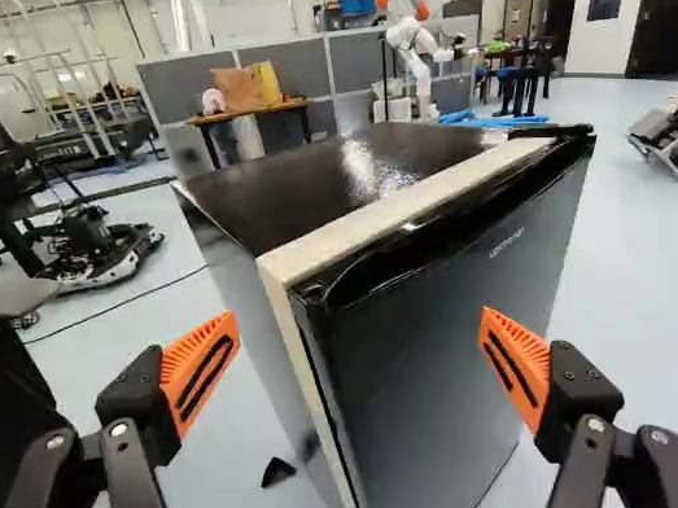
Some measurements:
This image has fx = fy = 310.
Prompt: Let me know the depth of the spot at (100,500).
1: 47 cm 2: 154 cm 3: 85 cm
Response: 3

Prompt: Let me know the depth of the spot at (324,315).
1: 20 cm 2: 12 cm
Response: 1

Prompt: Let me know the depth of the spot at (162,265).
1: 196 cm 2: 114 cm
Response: 1

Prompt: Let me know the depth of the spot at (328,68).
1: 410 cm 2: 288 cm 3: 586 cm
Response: 2

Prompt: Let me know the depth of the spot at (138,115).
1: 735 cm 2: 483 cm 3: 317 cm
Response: 2

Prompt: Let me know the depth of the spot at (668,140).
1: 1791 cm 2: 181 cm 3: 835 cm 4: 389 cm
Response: 2

